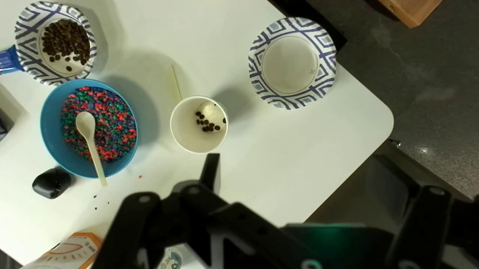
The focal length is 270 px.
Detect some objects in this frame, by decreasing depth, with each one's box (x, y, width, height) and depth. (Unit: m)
- black computer mouse: [32, 167, 40, 32]; 0.526 m
- blue wrapper: [0, 45, 23, 30]; 0.508 m
- colorful aquarium gravel: [61, 87, 76, 76]; 0.507 m
- white plastic spoon: [76, 111, 31, 76]; 0.506 m
- blue bowl: [40, 79, 99, 99]; 0.488 m
- patterned paper bowl: [248, 18, 88, 91]; 0.487 m
- patterned paper bowl: [15, 1, 82, 85]; 0.484 m
- white paper cup: [170, 96, 59, 57]; 0.454 m

